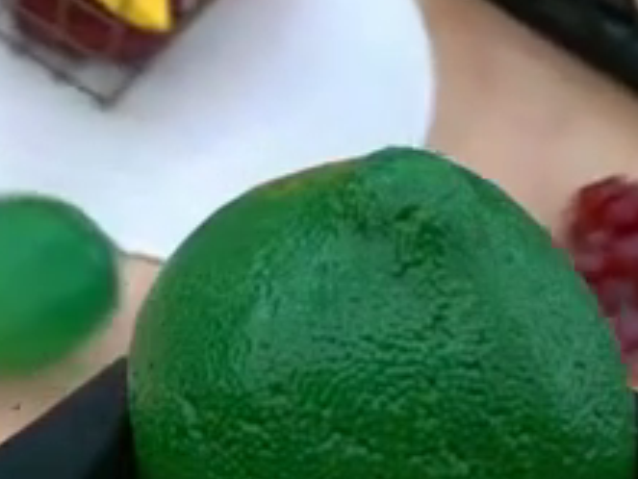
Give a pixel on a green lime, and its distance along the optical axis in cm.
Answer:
(382, 437), 7.8 cm

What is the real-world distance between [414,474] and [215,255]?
2.8 centimetres

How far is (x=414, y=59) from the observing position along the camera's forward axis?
0.571m

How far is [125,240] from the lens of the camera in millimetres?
419

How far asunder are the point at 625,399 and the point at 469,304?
0.018m

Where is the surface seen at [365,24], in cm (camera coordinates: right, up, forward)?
(2.7, 13.0, 56.9)

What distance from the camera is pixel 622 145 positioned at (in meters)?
0.610

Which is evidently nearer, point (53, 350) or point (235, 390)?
point (235, 390)

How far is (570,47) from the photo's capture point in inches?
25.33

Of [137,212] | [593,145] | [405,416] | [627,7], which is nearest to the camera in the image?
[405,416]

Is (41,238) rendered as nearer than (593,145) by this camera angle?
Yes

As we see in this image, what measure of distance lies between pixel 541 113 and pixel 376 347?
54.2 centimetres

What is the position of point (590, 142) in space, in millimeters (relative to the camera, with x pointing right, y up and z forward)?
(169, 61, 599)

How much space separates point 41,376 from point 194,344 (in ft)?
1.009

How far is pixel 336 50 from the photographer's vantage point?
548 millimetres

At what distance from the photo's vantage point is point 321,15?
55.9cm

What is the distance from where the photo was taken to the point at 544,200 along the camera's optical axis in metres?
0.552

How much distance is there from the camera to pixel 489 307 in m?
0.082
